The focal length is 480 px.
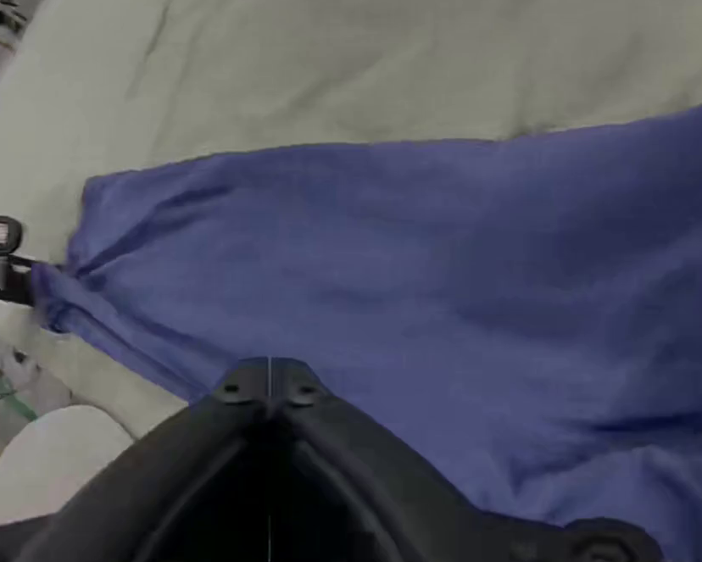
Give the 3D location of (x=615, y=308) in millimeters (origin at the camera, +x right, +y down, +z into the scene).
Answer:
(120, 19, 203)

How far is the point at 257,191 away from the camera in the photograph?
327 millimetres

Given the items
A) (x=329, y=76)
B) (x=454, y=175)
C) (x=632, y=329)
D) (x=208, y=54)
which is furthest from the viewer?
(x=208, y=54)

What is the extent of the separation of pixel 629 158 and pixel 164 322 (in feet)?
1.040

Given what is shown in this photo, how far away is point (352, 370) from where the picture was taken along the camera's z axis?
263 millimetres

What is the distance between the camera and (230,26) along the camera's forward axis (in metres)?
0.405

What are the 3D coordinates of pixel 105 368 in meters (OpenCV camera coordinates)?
(-0.204, 0.084, 0.378)

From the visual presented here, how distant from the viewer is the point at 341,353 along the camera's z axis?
26.9 cm

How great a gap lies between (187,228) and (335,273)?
144 mm

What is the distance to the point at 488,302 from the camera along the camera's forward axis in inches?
9.22

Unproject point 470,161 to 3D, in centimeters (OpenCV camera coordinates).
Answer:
(6.6, -6.2, 25.2)

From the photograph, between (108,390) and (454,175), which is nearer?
(454,175)

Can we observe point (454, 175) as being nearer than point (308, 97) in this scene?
Yes

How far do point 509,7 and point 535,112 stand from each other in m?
0.080

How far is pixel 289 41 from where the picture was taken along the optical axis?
13.92 inches

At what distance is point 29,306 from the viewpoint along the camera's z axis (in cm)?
45.6

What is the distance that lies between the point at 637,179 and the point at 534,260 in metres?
0.062

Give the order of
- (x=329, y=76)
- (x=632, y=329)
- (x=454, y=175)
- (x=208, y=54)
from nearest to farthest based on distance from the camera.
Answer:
1. (x=632, y=329)
2. (x=454, y=175)
3. (x=329, y=76)
4. (x=208, y=54)

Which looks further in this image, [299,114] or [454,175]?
[299,114]

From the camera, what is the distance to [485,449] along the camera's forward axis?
8.69 inches

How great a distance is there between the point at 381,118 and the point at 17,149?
0.680 meters

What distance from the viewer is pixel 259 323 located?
0.302m

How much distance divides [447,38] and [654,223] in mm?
172
